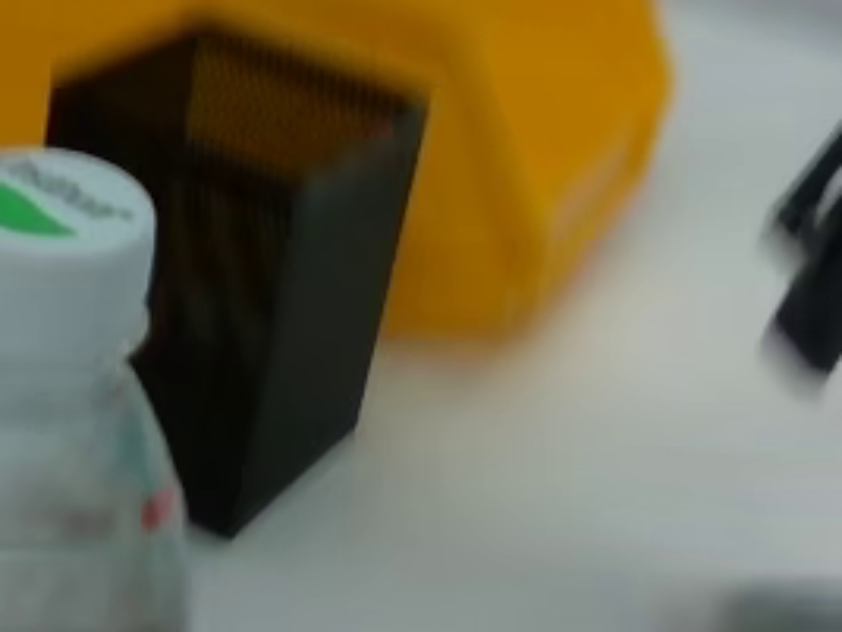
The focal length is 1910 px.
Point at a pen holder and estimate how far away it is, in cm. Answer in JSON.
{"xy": [249, 171], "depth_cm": 43.5}
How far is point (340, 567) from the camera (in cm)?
45.3
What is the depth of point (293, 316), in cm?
45.7
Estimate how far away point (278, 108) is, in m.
0.500
